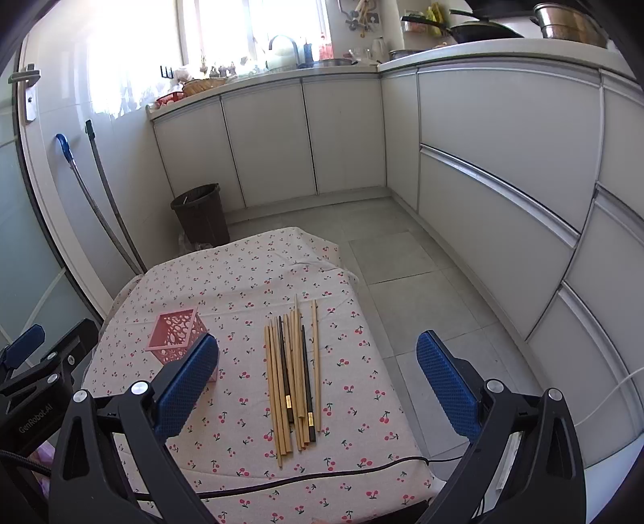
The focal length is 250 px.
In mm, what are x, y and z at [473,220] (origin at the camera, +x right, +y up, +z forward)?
(481, 141, 649)

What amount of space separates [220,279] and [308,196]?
926 millimetres

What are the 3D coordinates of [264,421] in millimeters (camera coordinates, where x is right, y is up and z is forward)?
(-73, -211, 284)

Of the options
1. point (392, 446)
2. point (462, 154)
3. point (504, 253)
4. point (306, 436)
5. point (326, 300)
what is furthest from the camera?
point (462, 154)

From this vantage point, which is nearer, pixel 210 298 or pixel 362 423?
pixel 362 423

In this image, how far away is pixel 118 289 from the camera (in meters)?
0.675

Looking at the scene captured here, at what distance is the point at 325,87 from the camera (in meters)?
0.989

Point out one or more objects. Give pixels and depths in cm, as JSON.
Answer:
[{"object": "chopsticks", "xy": [291, 378], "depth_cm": 33.3}, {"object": "cherry-print cloth", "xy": [241, 273], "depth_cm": 54.5}]

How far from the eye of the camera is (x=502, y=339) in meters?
0.574

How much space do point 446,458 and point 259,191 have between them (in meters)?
1.379

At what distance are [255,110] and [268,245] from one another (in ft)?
2.715

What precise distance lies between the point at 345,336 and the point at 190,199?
1.127 metres

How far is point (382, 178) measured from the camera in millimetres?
1329

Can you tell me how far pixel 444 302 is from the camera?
0.737 m

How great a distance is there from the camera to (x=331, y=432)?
0.264 m

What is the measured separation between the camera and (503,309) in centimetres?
55.9

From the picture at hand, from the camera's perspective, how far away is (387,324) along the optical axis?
2.335ft

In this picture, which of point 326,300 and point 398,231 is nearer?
point 326,300
